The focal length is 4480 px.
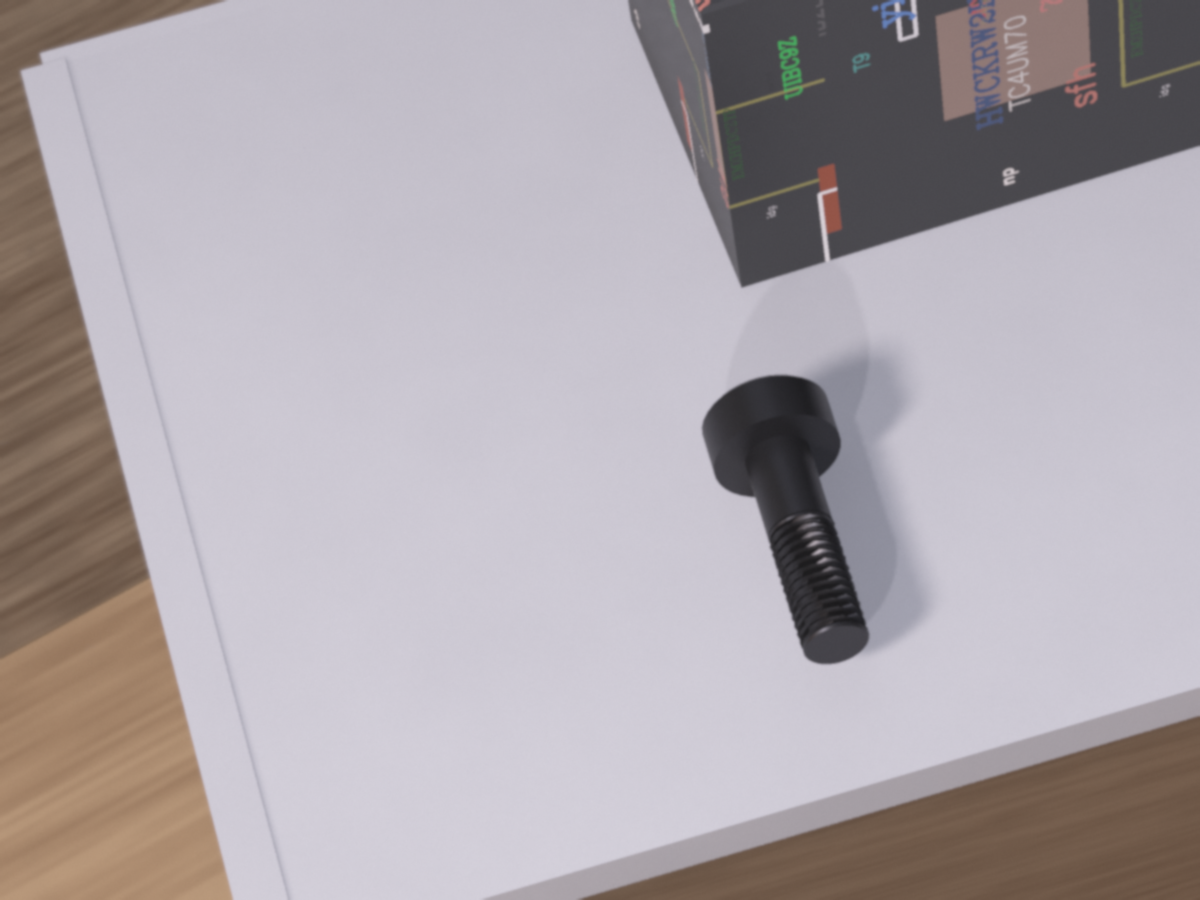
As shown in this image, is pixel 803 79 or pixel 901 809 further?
pixel 901 809

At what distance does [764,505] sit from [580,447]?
0.045m

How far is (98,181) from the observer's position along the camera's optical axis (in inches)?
33.27

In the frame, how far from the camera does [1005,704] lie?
2.473 feet

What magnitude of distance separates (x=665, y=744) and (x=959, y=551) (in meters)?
0.062

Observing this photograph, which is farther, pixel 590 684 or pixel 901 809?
pixel 901 809

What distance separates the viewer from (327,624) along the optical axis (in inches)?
30.69

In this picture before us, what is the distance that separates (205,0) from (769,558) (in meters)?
1.793

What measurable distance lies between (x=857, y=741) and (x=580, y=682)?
0.049 m

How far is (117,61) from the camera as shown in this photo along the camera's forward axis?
2.829 feet

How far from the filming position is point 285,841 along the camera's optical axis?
75.5 centimetres

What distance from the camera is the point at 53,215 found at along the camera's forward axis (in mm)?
2451

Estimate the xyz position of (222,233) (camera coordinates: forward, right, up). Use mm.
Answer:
(834, -70, 40)

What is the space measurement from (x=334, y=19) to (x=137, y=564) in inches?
57.63

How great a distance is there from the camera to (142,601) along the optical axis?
3.921 feet

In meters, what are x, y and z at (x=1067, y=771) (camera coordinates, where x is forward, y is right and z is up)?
(0.827, 0.086, -0.059)

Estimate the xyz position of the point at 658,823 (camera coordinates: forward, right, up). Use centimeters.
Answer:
(74.8, 1.0, -6.2)

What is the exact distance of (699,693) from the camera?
76.2cm

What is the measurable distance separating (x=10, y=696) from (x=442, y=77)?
1.246ft

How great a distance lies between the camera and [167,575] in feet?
2.589
